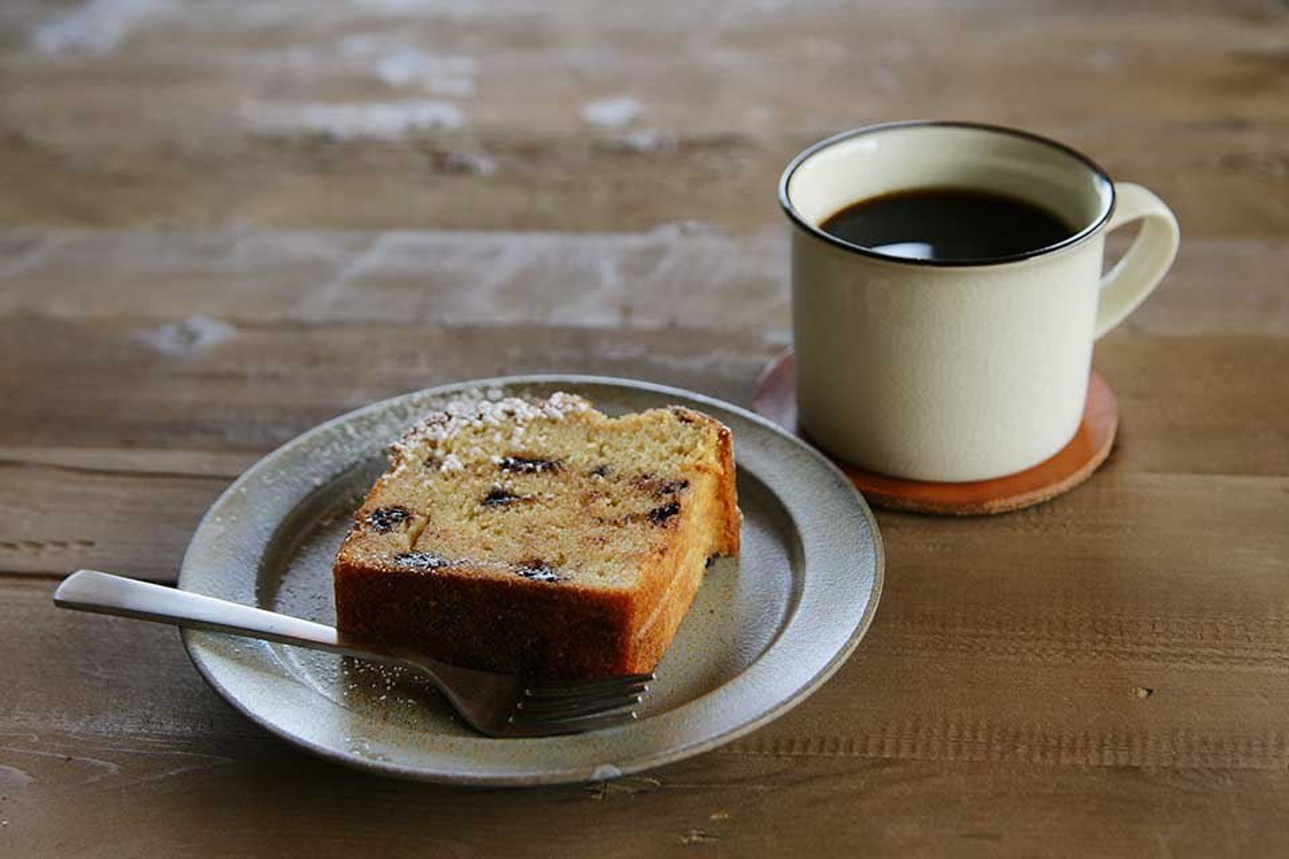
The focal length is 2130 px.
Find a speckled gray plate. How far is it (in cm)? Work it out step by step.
Pixel: (410, 725)
Edges: (184, 634), (877, 596)
Size in pixels = √((877 - 184)² + (634 - 596)²) = 694 px
Real size ≈ 16.8 cm
Distance from the camera = focal length · real size / size in pixels = 2130 · 16.8 / 694 = 51.6 cm
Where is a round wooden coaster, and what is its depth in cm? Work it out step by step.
Pixel: (972, 491)
Edges: (752, 406), (1093, 470)
Size in pixels = √((1093 - 752)² + (470 - 406)²) = 347 px
Real size ≈ 9.4 cm
Distance from the camera = focal length · real size / size in pixels = 2130 · 9.4 / 347 = 57.7 cm
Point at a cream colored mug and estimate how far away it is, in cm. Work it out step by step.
Pixel: (956, 318)
Edges: (803, 420), (1131, 184)
Size in pixels = √((1131 - 803)² + (420 - 184)²) = 404 px
Real size ≈ 10.8 cm
Distance from the camera = focal length · real size / size in pixels = 2130 · 10.8 / 404 = 56.9 cm
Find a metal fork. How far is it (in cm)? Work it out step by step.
Pixel: (457, 682)
Edges: (62, 585), (634, 718)
Size in pixels = √((634 - 62)² + (718 - 585)²) = 587 px
Real size ≈ 13.6 cm
Distance from the camera = focal length · real size / size in pixels = 2130 · 13.6 / 587 = 49.3 cm
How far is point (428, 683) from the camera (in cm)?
50.2
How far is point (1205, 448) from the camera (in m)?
0.594
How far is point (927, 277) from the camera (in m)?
0.542
